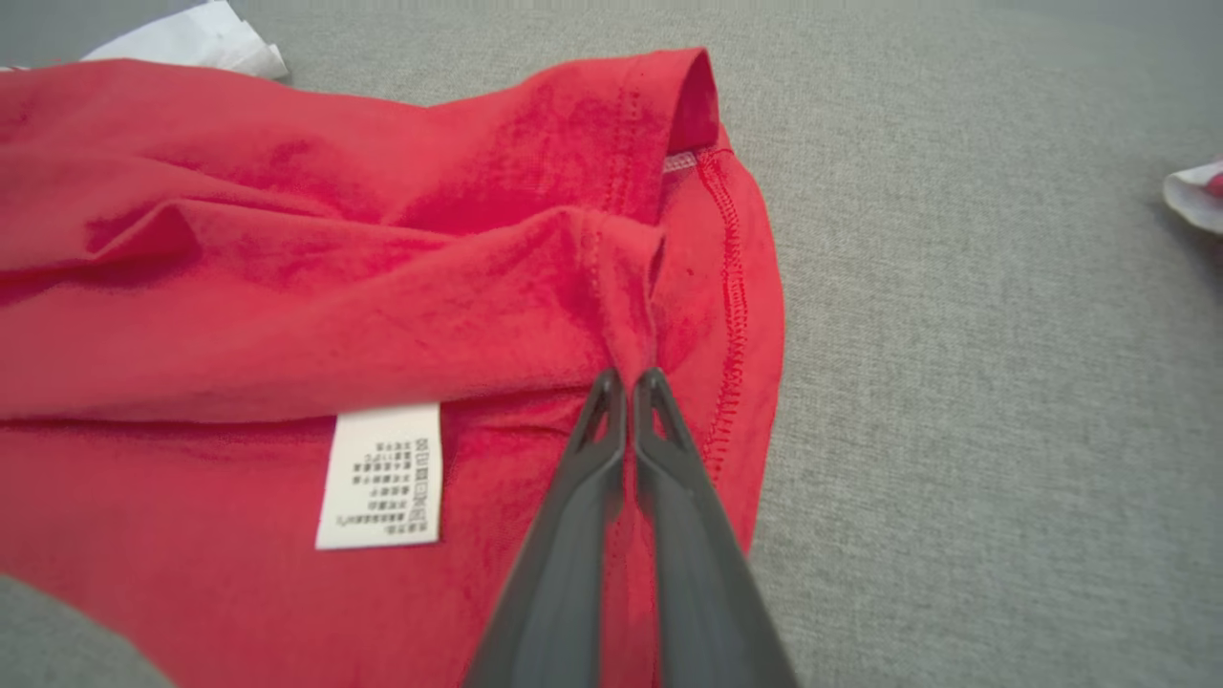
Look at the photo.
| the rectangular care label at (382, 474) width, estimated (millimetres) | 27 |
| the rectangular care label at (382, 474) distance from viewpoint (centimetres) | 10.4 |
